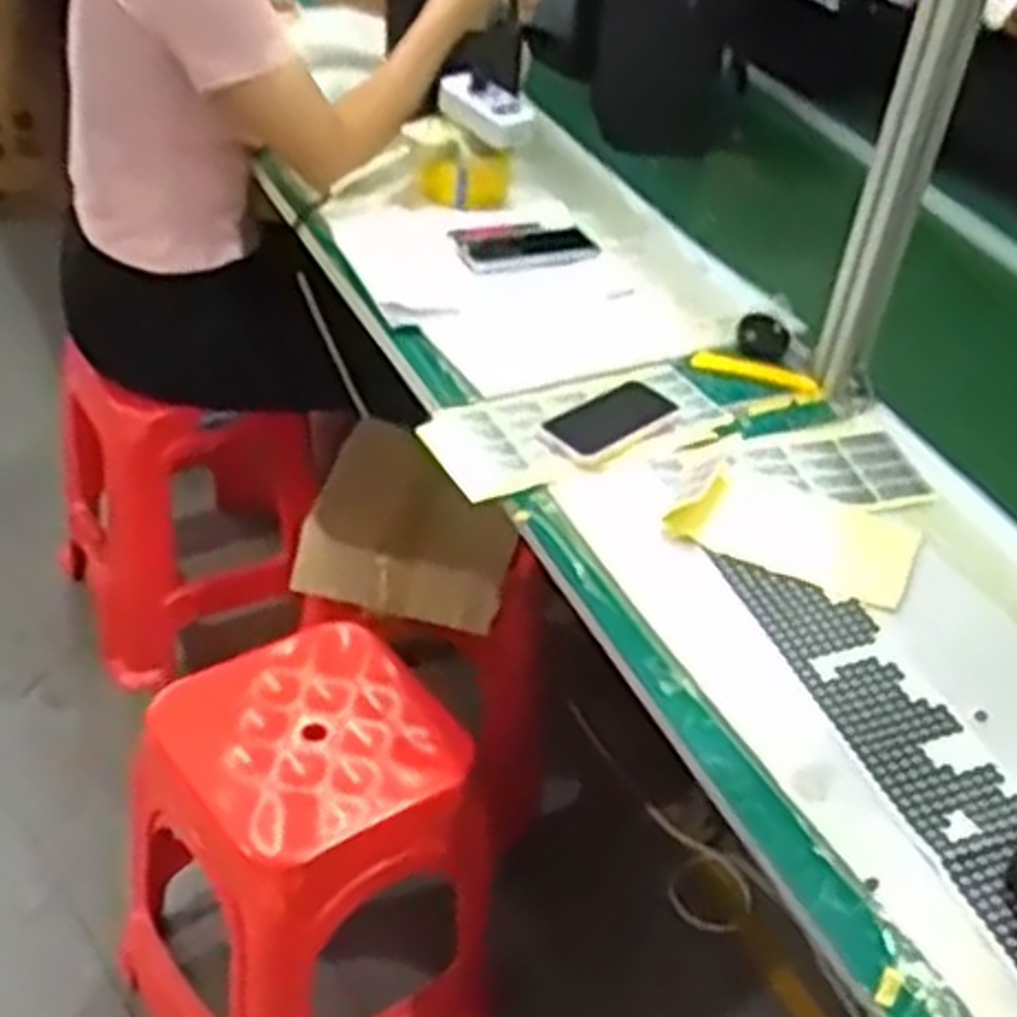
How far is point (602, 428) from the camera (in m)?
1.293
